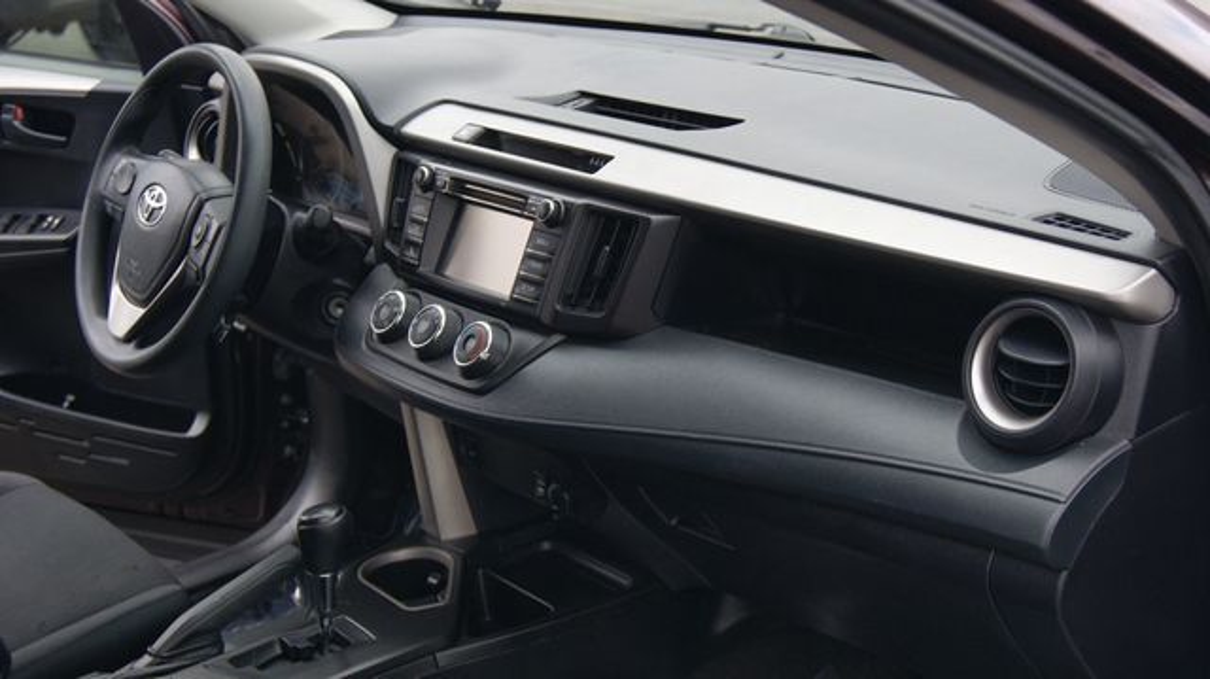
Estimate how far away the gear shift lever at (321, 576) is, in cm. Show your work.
Edge pixels: (335, 502), (319, 647)
Real span ≈ 14.1 cm
Span in pixels = sqrt((335 - 319)^2 + (647 - 502)^2) = 146 px
Focal length ≈ 1660 px
Distance = focal length * real span / span in pixels = 1660 * 14.1 / 146 = 160.3 cm
